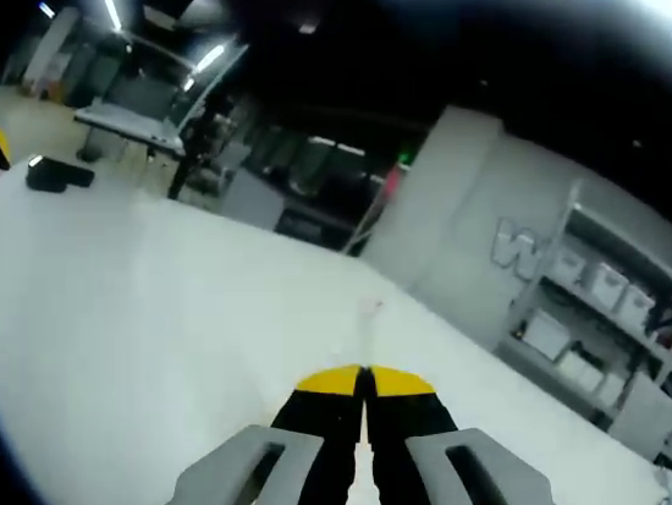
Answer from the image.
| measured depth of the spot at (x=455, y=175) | 273.2 centimetres |
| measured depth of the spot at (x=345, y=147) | 394.3 centimetres |
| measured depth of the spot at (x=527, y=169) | 239.2 centimetres |
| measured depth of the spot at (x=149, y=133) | 37.9 centimetres |
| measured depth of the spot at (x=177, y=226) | 44.1 centimetres |
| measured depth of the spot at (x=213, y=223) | 58.0 centimetres |
